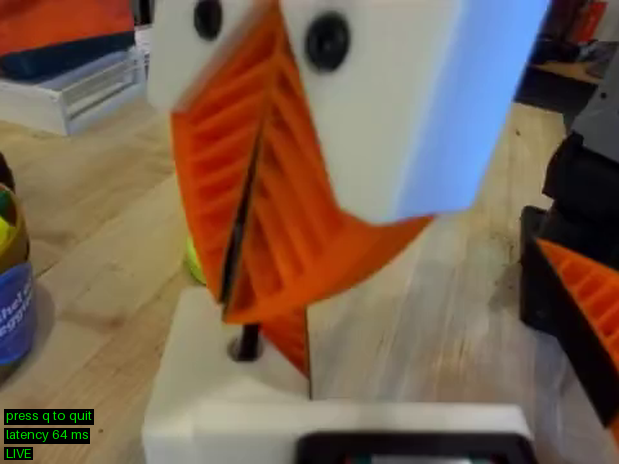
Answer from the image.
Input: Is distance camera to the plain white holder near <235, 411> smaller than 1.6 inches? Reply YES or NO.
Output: NO.
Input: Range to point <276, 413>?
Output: About 3.9 inches.
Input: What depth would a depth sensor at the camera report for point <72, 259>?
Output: About 15.6 inches.
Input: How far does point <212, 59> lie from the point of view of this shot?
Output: About 5.2 inches.
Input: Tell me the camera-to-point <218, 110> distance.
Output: About 5.6 inches.
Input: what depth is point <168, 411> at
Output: About 4.4 inches.
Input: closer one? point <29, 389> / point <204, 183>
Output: Point <204, 183>.
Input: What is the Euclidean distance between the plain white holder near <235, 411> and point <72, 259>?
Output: About 13.8 inches.
